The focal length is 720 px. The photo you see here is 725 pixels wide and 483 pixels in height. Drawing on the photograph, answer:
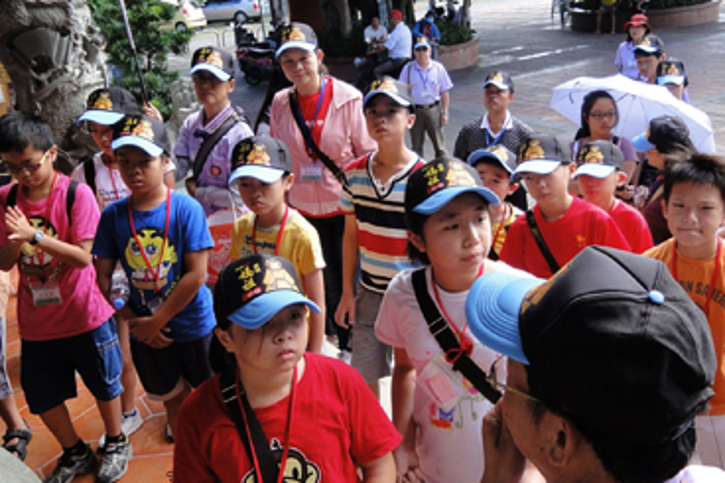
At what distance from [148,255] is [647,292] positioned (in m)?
2.85

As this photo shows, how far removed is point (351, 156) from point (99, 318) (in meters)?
1.76

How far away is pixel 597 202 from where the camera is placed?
375 cm

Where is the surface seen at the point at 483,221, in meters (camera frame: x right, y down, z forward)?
(0.40, -0.06, 2.38)

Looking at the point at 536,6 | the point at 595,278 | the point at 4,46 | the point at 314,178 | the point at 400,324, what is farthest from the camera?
the point at 536,6

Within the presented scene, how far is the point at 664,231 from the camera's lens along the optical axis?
393 cm

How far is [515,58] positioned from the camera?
18.9m

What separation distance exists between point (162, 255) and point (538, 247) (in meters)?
1.78

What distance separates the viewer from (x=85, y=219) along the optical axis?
12.3ft

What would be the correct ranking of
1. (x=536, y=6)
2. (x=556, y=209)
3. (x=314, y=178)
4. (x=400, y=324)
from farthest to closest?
(x=536, y=6), (x=314, y=178), (x=556, y=209), (x=400, y=324)

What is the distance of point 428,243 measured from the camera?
241 centimetres

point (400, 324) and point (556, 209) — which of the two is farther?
point (556, 209)

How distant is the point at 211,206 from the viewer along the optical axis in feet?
15.8

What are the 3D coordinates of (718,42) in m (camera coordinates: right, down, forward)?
(9.25, -5.16, 18.55)

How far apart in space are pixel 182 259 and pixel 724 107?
11010 mm

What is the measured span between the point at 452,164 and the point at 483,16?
98.1 ft

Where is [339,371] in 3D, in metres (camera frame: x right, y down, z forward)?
(-0.07, 0.39, 2.16)

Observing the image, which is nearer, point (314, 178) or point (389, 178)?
point (389, 178)

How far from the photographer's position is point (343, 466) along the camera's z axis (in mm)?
2067

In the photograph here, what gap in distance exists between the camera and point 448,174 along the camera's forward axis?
2.38 meters

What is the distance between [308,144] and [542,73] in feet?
41.8

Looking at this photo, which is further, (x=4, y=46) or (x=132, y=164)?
(x=4, y=46)

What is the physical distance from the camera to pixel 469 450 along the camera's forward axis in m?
2.33
